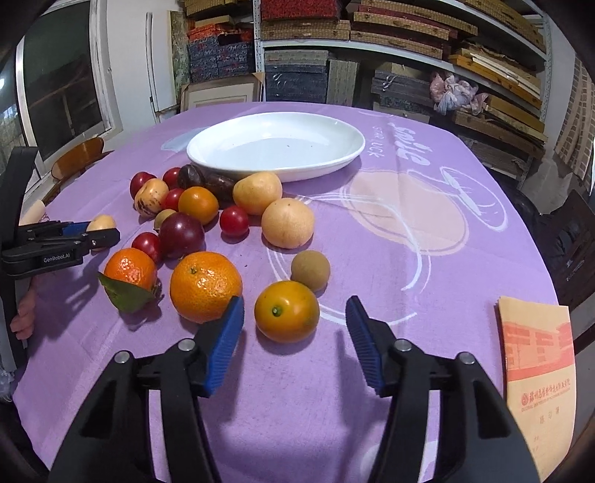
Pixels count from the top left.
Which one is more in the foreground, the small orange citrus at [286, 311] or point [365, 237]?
the small orange citrus at [286, 311]
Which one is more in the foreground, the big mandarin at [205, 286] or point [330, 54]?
the big mandarin at [205, 286]
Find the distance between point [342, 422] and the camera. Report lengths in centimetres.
9.8 centimetres
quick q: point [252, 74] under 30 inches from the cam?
no
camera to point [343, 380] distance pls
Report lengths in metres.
0.116 metres
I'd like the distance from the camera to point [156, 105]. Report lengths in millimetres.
1148 millimetres
